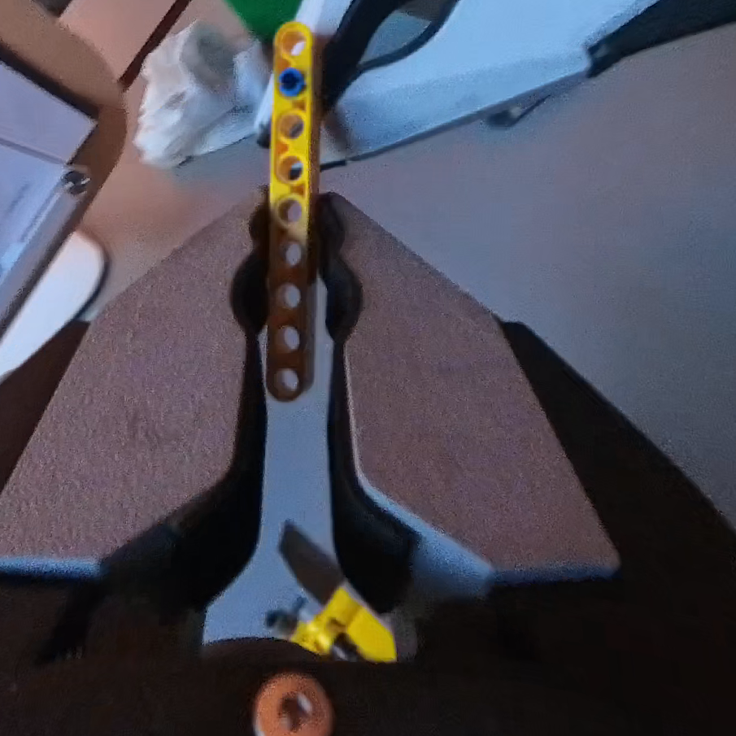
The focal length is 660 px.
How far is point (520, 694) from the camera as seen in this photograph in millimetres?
58

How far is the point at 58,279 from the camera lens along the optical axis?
38.0 cm

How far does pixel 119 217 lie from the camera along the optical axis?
0.39 m

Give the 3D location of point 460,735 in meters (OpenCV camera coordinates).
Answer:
(0.006, 0.026, 0.055)

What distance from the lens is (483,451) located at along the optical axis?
8.1 cm

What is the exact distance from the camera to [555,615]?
6.7 cm

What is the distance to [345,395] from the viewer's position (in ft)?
0.28

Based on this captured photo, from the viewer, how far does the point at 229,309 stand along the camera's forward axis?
95 millimetres

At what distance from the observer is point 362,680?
57 millimetres

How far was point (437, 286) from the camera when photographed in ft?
0.34
